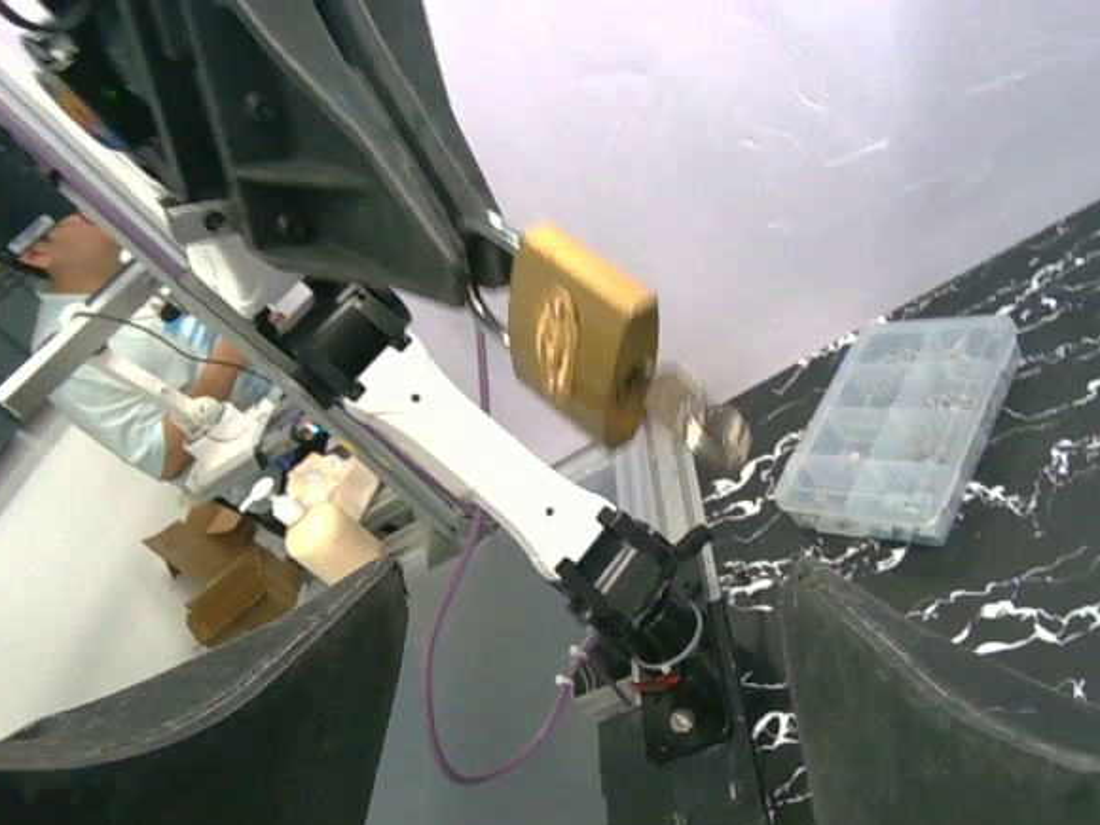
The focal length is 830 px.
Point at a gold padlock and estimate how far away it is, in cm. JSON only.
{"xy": [581, 311], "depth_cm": 15.3}
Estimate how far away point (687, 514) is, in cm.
77.0
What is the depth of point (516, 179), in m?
0.74
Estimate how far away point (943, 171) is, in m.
0.75
